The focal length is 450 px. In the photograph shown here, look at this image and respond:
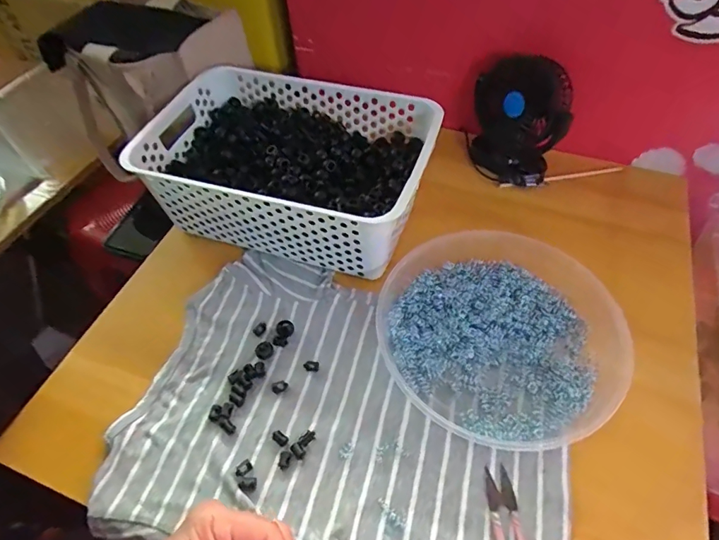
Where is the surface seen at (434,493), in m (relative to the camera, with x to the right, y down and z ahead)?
(0.062, 0.186, 0.374)

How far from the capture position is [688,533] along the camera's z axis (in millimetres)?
352

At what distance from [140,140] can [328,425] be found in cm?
36.6

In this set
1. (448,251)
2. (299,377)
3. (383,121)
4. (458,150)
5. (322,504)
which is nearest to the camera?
(322,504)

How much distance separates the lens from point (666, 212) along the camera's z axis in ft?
1.806

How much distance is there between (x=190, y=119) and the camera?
1.857 feet

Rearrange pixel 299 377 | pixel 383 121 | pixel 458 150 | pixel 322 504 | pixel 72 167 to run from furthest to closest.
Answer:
pixel 72 167, pixel 458 150, pixel 383 121, pixel 299 377, pixel 322 504

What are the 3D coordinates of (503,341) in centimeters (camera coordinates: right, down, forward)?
(14.1, 7.0, 44.1)

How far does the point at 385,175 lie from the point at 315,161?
0.302 feet

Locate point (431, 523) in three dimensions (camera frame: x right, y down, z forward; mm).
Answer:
(58, 203, 361)

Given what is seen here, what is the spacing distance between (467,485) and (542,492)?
0.060 m

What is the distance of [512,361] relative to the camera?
0.432 metres

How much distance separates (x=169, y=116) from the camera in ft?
1.767

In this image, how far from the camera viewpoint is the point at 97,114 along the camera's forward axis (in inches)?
30.42

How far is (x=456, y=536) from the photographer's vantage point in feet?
1.166

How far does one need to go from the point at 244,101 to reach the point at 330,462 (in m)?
0.458

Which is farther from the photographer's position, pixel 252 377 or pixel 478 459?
pixel 252 377

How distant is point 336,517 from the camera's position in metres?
0.365

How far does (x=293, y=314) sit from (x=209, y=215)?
0.478ft

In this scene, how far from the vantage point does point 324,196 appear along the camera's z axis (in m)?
0.506

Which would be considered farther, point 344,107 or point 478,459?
point 344,107

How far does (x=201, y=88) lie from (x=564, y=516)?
1.959 feet
